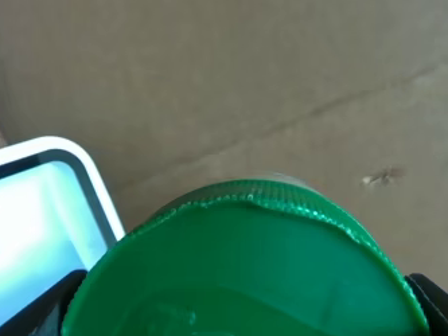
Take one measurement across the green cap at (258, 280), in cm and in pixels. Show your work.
True span ≈ 5.7 cm
Opposite edges: (85, 280), (402, 280)
Span in the image = 402 - 85 = 317 px
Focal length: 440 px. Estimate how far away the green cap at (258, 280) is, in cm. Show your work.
Distance = focal length · true span / span in the image = 440 · 5.7 / 317 = 7.9 cm
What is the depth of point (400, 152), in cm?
23.3
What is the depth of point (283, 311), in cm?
7.9
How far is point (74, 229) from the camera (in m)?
0.221
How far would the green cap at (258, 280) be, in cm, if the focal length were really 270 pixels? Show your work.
Distance = focal length · true span / span in the image = 270 · 5.7 / 317 = 4.9 cm
